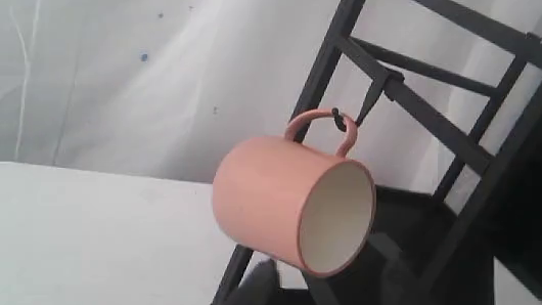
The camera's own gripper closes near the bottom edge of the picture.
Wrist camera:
- How far is the fingertip position from the hook seen at (339, 116), in cm?
- 23.9 centimeters
